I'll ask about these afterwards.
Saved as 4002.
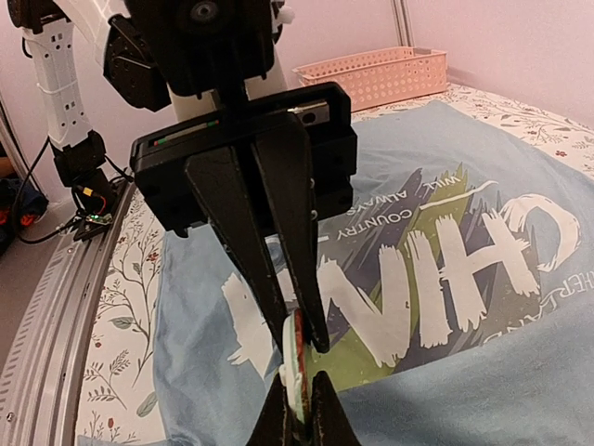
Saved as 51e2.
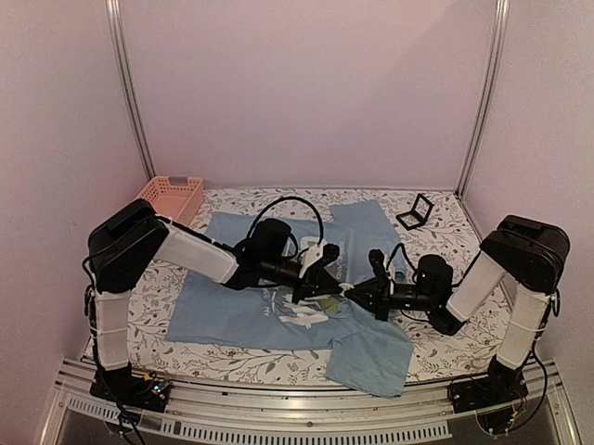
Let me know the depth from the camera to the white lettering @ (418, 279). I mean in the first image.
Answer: Around 21.6 centimeters.
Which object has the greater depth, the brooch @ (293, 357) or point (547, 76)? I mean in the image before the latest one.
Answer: Point (547, 76), it's more distant.
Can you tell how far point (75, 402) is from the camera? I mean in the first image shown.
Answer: 18.4 centimeters from the camera.
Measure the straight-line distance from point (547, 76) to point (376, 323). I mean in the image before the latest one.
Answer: 52.8 centimeters or so.
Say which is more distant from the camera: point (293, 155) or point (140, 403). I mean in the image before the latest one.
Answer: point (140, 403)
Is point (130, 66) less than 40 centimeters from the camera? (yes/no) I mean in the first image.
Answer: yes
